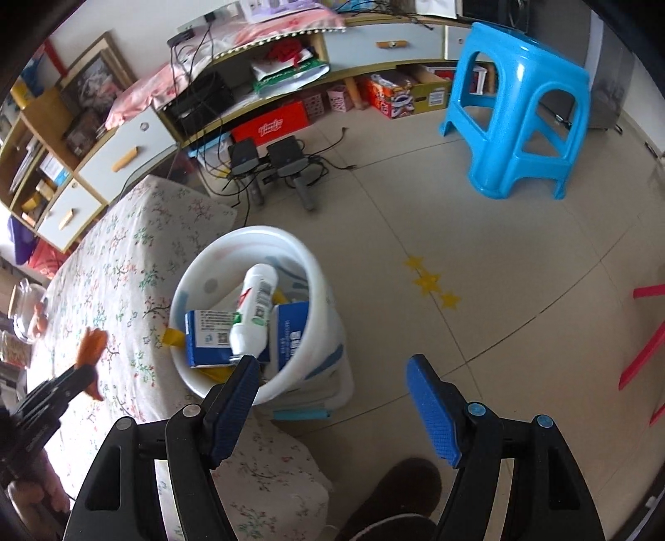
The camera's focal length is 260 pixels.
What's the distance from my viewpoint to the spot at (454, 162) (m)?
0.656 m
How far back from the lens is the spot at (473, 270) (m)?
0.526 m
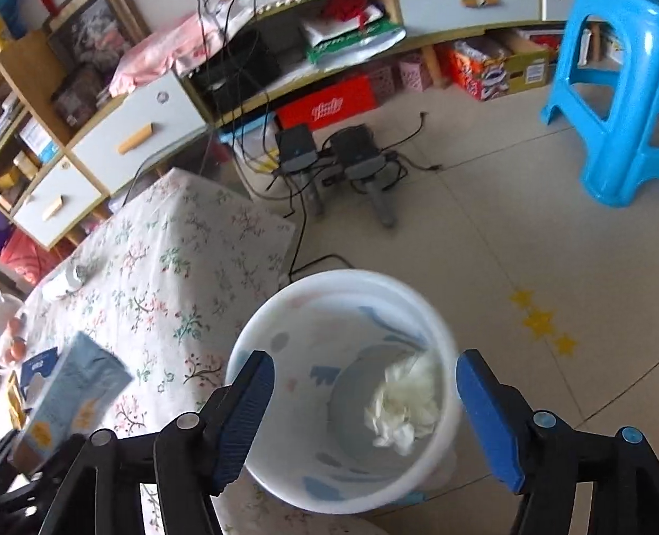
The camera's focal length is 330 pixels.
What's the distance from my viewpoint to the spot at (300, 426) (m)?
0.315 m
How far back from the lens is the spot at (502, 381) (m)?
0.442 m
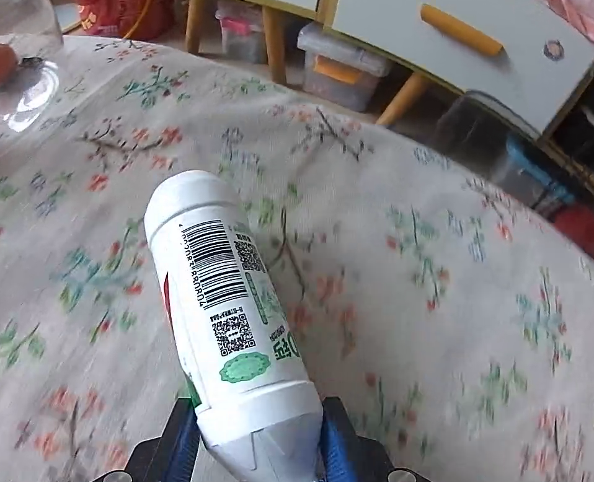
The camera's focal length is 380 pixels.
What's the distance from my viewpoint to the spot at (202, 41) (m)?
0.783 m
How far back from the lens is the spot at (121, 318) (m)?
0.136 m
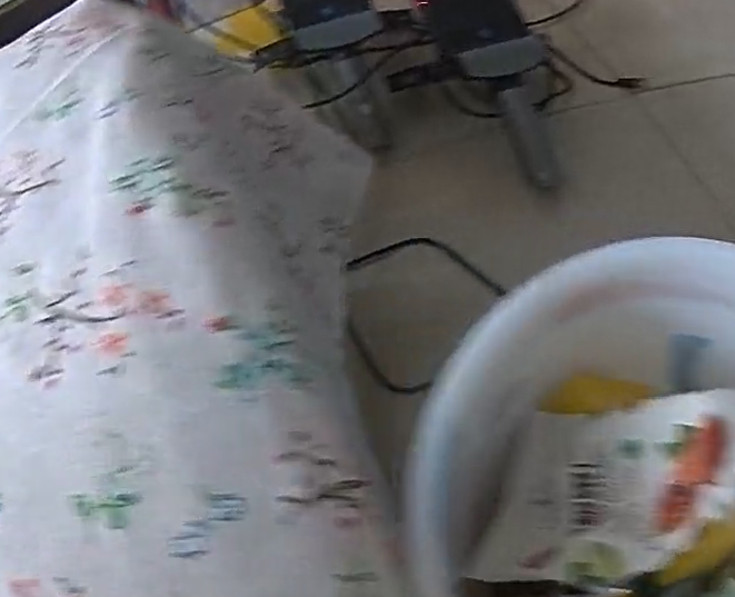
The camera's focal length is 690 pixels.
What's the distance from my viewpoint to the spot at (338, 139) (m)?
0.472 m
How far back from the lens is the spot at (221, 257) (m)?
0.239 m
